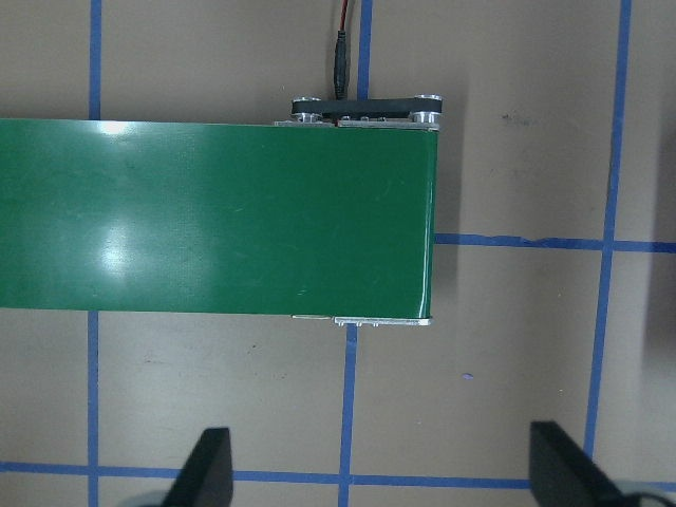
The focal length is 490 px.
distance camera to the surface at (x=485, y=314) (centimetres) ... 47
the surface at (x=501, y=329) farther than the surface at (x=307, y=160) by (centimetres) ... 9
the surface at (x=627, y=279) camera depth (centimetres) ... 47
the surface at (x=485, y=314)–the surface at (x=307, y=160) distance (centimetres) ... 23
